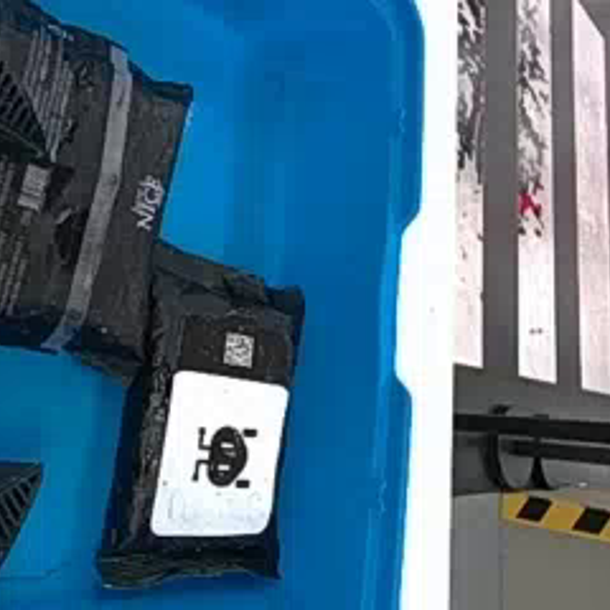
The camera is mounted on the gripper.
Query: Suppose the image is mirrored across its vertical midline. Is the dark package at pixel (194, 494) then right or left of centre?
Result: right
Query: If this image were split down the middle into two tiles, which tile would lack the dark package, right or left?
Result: right
